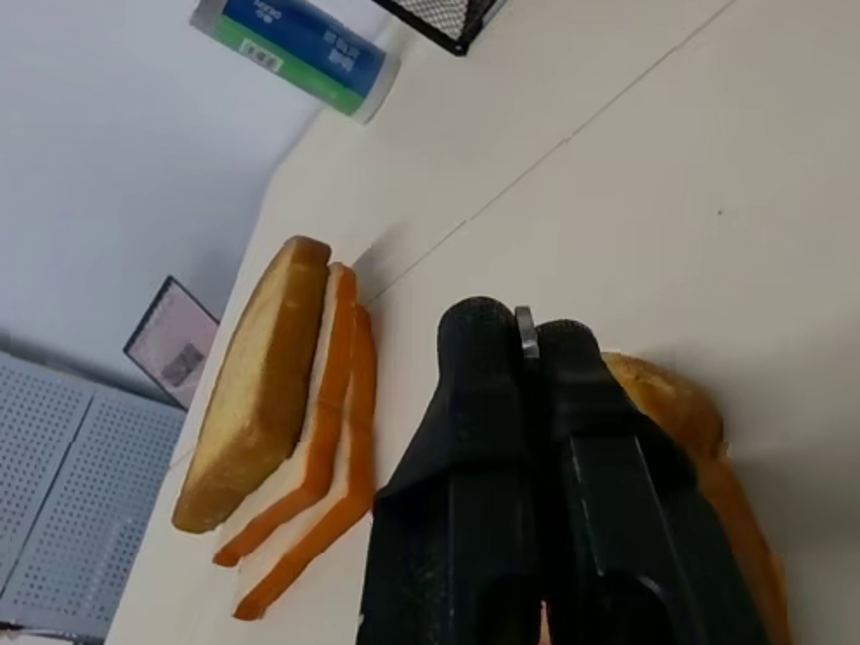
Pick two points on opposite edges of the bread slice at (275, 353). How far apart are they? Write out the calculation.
Real span ≈ 14.8 cm
Edge pixels: (219, 522), (313, 239)
Span in the image = √((313 − 219)² + (522 − 239)²) = 298 px
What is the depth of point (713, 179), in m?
0.173
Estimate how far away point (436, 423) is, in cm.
7.4
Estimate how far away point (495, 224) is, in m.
0.270
